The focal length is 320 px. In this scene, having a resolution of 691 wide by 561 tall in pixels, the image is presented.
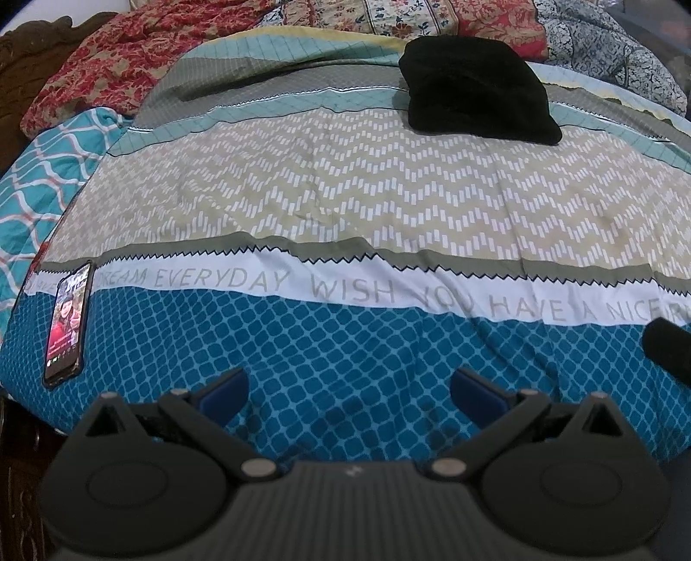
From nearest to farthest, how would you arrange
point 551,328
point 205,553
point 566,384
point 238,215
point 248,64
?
point 205,553 → point 566,384 → point 551,328 → point 238,215 → point 248,64

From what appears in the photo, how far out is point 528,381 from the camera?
17.9 cm

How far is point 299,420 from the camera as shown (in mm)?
183

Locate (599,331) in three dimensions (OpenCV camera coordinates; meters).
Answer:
(0.184, 0.026, 0.189)

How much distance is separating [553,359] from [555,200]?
0.19 metres

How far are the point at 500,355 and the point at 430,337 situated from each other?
0.161 feet

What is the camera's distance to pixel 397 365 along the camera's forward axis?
199 millimetres

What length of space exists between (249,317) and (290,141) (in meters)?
0.25

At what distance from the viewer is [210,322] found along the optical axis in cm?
22.8

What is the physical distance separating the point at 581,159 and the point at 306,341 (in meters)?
0.39

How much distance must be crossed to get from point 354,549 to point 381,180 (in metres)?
0.31

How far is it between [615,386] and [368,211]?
25.1cm

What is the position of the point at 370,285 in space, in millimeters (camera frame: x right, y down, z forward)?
(12, -8, 239)

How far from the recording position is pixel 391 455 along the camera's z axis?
0.552 feet

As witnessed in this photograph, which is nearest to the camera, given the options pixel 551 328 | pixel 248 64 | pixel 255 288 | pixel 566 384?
pixel 566 384

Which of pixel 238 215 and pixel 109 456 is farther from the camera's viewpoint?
pixel 238 215

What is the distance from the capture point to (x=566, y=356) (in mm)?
187

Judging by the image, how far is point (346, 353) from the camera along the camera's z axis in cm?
21.1

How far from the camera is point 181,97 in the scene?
0.54m

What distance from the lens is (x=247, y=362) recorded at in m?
0.21

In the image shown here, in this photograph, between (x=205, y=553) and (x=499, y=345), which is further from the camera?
(x=499, y=345)

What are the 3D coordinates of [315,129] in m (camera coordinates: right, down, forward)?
(-0.050, -0.217, 0.377)
